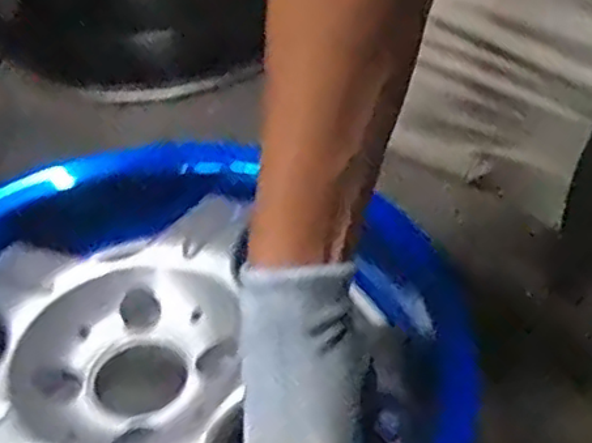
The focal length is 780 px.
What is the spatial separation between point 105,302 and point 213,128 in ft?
1.63

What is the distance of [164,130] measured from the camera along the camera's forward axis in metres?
0.98

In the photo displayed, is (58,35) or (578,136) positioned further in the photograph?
(58,35)

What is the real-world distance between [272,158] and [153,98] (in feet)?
2.01

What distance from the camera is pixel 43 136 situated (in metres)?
1.06

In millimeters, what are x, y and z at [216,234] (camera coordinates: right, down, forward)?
(-55, 9, 539)

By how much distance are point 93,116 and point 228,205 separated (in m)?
0.61

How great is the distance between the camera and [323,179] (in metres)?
0.38

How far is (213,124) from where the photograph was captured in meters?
0.99

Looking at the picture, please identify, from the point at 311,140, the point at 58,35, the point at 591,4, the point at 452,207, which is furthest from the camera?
the point at 58,35

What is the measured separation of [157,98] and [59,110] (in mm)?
178

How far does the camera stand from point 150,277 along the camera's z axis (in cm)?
53.4

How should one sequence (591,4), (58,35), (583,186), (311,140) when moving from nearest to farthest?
(311,140), (591,4), (583,186), (58,35)

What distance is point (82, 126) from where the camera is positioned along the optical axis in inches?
43.44

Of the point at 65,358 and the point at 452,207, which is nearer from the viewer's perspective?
the point at 65,358

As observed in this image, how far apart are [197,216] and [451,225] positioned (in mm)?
272

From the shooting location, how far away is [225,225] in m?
0.54

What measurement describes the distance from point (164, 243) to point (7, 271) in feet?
0.41

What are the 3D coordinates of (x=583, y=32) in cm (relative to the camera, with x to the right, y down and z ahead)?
(17.8, -11.7, 48.0)

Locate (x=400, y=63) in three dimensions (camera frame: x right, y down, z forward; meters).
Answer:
(0.053, -0.080, 0.391)

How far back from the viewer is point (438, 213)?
0.72m

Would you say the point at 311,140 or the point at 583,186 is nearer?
the point at 311,140

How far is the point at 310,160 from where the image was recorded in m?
0.37
